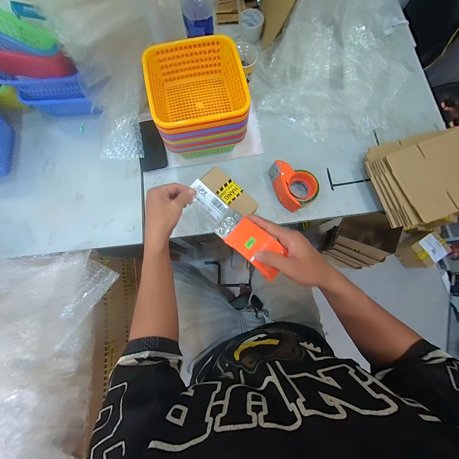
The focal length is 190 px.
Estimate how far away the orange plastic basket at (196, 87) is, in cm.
48.2
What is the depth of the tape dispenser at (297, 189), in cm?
56.2
